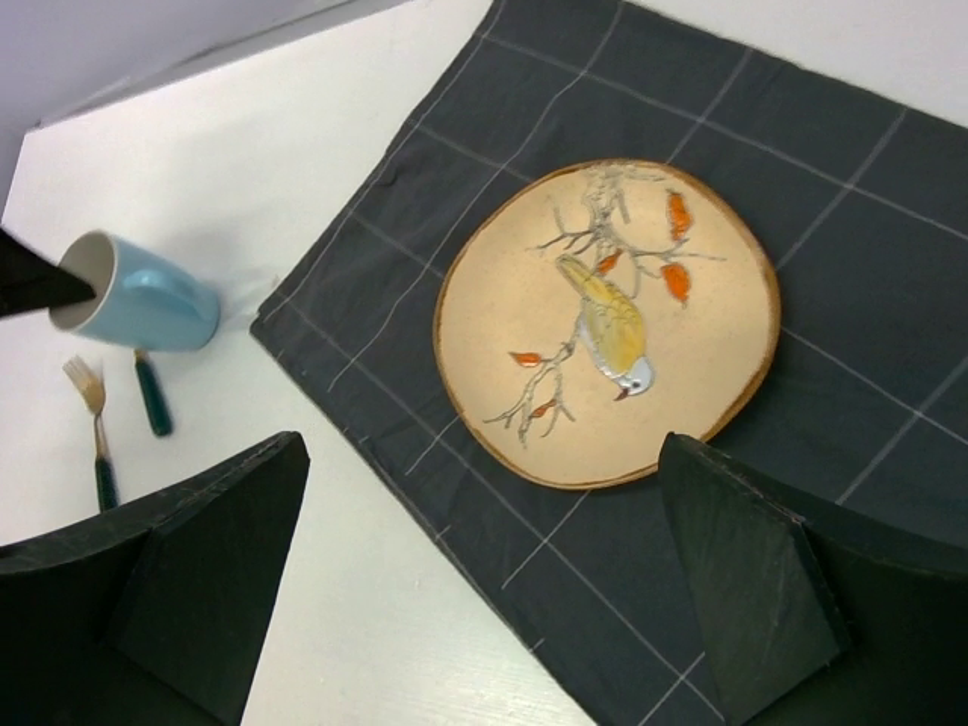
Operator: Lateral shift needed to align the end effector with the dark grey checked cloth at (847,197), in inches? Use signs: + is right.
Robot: 8
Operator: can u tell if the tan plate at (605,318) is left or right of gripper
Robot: right
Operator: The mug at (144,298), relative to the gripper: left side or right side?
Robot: left
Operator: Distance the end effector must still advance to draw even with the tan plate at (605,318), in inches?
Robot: 7
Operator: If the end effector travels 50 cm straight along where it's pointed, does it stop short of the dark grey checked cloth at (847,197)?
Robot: no
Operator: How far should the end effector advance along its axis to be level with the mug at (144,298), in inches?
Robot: 9
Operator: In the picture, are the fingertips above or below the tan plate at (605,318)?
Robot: below
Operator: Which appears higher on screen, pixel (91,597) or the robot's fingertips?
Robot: the robot's fingertips
